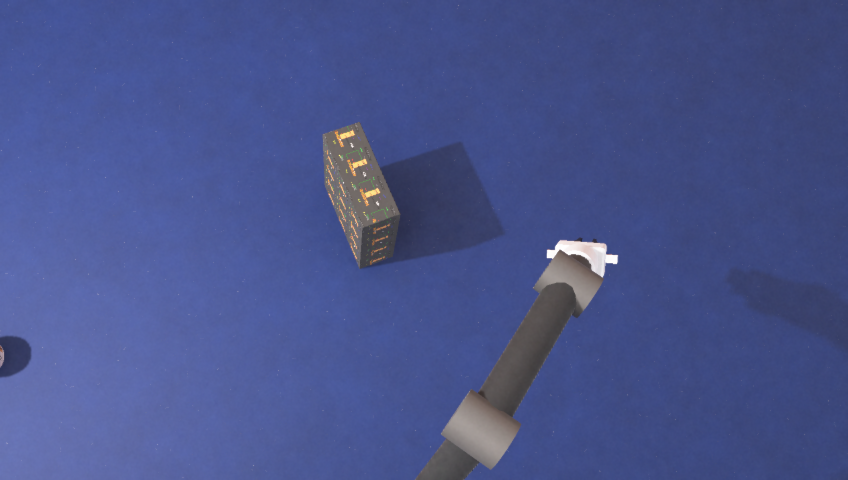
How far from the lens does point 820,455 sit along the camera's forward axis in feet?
4.670

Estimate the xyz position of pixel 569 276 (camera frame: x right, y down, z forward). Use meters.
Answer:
(0.164, 0.041, 0.959)

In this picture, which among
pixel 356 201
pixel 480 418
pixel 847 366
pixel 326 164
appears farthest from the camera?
pixel 847 366

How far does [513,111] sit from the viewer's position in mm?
1588

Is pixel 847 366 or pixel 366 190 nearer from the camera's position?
pixel 366 190

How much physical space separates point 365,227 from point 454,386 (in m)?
0.323

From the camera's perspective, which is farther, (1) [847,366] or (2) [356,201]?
(1) [847,366]

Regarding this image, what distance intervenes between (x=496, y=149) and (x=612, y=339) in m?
0.398

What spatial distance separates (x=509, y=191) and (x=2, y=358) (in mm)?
882

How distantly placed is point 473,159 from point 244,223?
16.66 inches

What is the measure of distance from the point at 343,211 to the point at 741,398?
741mm

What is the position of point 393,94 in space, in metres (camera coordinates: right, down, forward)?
(-0.056, -0.269, 1.577)

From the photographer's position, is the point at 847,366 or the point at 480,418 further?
the point at 847,366

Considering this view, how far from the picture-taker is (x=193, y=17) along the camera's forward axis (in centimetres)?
159.3

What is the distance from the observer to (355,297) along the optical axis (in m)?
1.441

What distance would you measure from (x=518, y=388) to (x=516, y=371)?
0.70 inches

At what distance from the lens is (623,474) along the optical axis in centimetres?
138.3

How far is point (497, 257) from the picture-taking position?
1488mm

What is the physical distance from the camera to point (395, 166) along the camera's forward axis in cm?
152.9

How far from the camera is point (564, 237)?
151.3cm

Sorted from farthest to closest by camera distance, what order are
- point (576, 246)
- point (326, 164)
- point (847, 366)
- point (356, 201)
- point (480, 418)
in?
1. point (847, 366)
2. point (326, 164)
3. point (356, 201)
4. point (576, 246)
5. point (480, 418)

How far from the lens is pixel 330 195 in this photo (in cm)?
147.6

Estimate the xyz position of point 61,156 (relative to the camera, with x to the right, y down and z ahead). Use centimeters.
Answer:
(-62.7, -14.5, 147.7)
